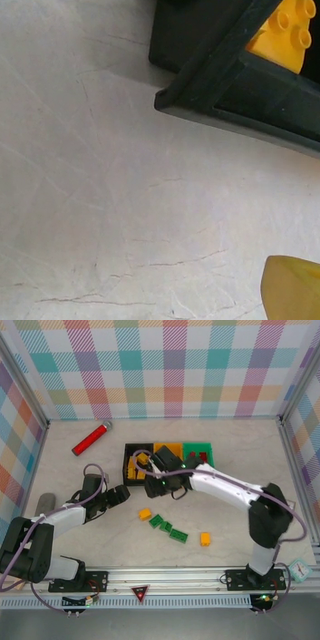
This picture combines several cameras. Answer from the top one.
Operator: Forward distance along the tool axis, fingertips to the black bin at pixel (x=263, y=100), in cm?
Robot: 4.8
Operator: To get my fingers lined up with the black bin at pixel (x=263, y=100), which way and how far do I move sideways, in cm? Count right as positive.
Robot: 4.8
